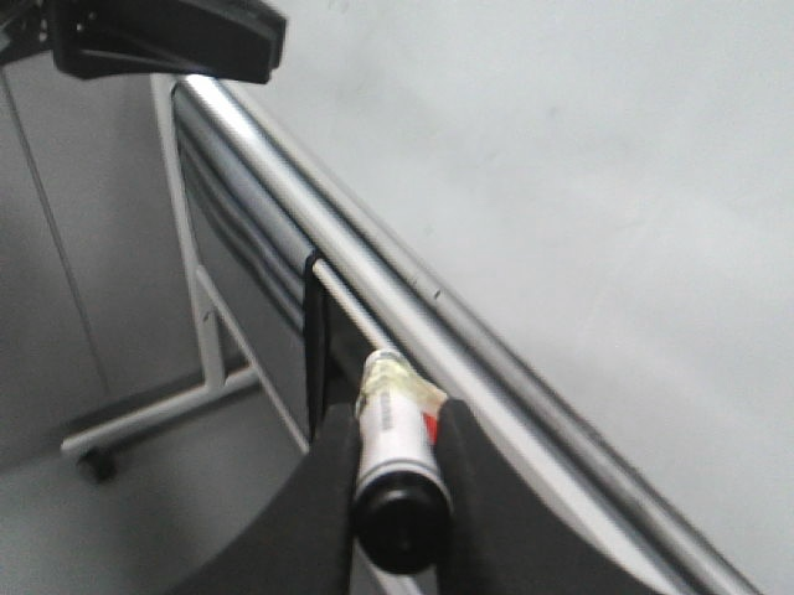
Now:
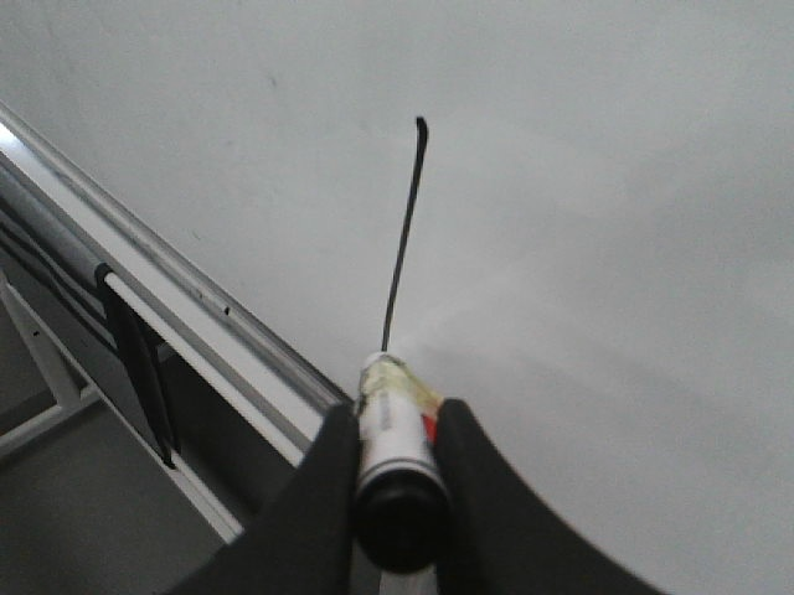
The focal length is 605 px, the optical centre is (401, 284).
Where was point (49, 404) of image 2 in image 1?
[198, 383]
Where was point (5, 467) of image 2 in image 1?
[151, 432]
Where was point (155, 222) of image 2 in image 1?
[389, 218]
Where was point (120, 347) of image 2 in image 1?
[306, 329]
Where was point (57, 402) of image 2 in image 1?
[206, 382]
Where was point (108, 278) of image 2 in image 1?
[316, 265]
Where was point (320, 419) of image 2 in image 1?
[500, 400]
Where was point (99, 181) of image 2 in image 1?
[344, 182]
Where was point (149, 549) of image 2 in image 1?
hidden
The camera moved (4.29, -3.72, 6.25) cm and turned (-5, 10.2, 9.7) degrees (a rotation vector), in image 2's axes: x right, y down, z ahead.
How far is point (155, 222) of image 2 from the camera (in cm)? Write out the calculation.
In image 1: (389, 218)
Lens distortion: small
Without the rotation = (389, 218) rotated by (5, -10.2, -9.7) degrees = (263, 174)
Disparity in x = 263 - 155 = 108 px
Pixels from centre = 263 - 401 = -138 px
Depth = (focal length * move right - pixels from centre * move ahead) / disparity = (605 * 4.29 - (-138) * 6.25) / 108 = (2595.45 - (-862.5)) / 108 = 3457.95 / 108 = 32.0 cm
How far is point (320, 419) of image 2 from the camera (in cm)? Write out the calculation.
In image 1: (500, 400)
Lens distortion: small
Without the rotation = (500, 400) rotated by (5, -10.2, -9.7) degrees = (405, 336)
Disparity in x = 405 - 320 = 85 px
Pixels from centre = 405 - 401 = 4 px
Depth = (focal length * move right - pixels from centre * move ahead) / disparity = (605 * 4.29 - 4 * 6.25) / 85 = (2595.45 - 25) / 85 = 2570.45 / 85 = 30.2 cm
